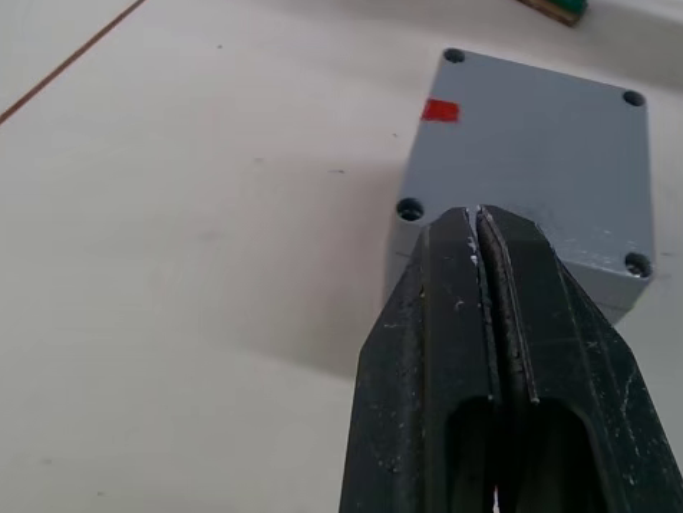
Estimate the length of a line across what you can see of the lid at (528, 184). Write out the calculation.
Actual size ~ 7.2 cm
Endpoints: (404, 172), (651, 197)
Apparent size = sqrt((651 - 404)**2 + (197 - 172)**2) = 248 px
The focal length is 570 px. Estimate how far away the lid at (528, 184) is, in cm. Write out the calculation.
Distance from the camera = focal length * actual size / apparent size = 570 * 7.2 / 248 = 16.5 cm
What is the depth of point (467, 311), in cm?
6.7
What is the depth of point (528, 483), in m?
0.062
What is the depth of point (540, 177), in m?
0.164
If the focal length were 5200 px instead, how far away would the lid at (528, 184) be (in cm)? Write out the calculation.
Distance from the camera = focal length * actual size / apparent size = 5200 * 7.2 / 248 = 151.0 cm
